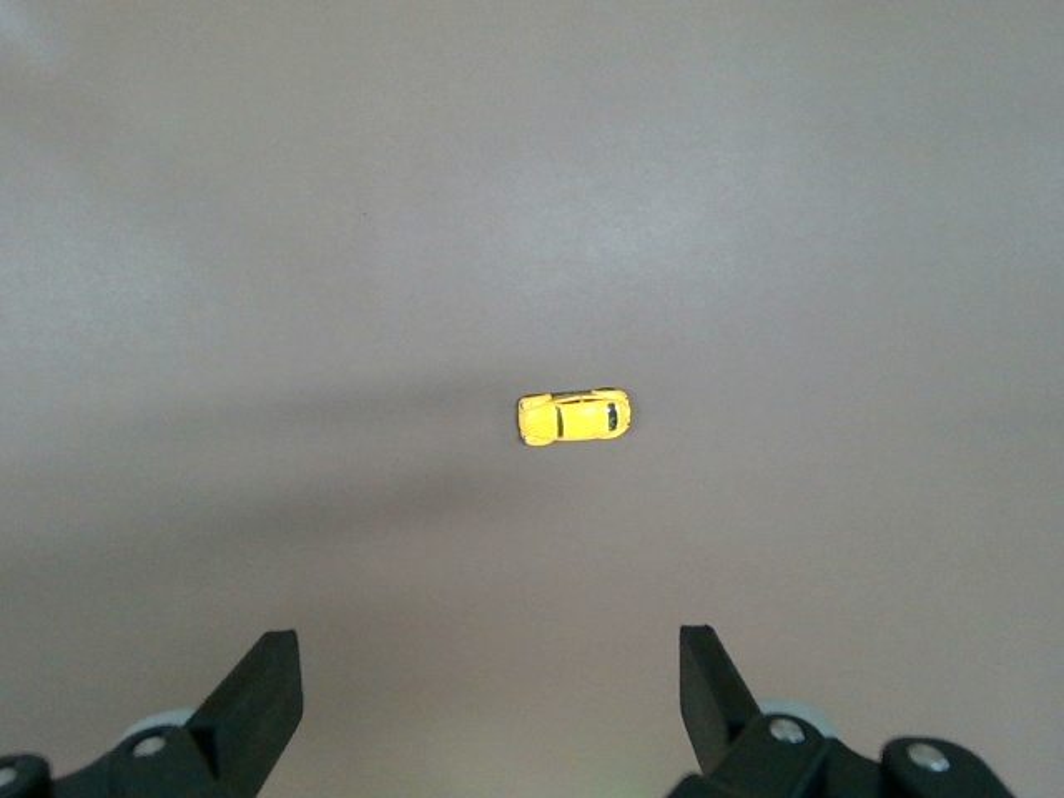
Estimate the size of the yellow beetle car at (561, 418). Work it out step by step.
True size ≈ 10.8 cm
Edges: (517, 422), (630, 413)
Size in pixels = √((630 − 517)² + (422 − 413)²) = 113 px
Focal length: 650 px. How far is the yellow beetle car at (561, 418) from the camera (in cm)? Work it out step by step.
Depth = focal length × true size / size in pixels = 650 × 10.8 / 113 = 62.1 cm
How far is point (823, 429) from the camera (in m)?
0.643
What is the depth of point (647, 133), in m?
0.596
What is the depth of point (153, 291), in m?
0.611
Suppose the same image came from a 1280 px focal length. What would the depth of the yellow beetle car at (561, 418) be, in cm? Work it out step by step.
Depth = focal length × true size / size in pixels = 1280 × 10.8 / 113 = 122.3 cm
